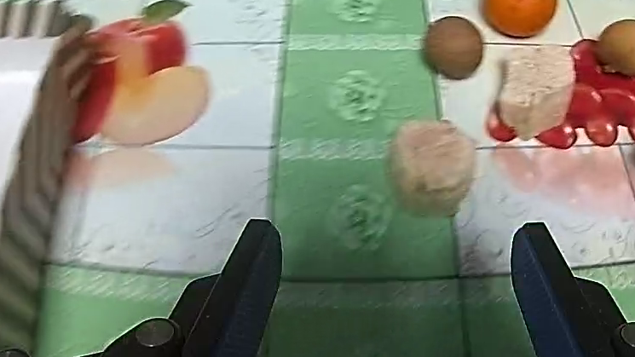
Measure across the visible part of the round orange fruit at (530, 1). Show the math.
Actual span ≈ 3.0 cm
Opposite edges: (482, 1), (557, 1)
Span in the image = 557 - 482 = 75 px
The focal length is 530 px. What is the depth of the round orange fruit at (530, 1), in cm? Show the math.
Distance = focal length * actual span / span in the image = 530 * 3.0 / 75 = 21.2 cm
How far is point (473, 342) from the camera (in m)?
0.142
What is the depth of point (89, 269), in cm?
14.4
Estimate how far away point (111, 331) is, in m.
0.133
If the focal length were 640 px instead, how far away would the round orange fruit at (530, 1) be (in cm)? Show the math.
Distance = focal length * actual span / span in the image = 640 * 3.0 / 75 = 25.6 cm
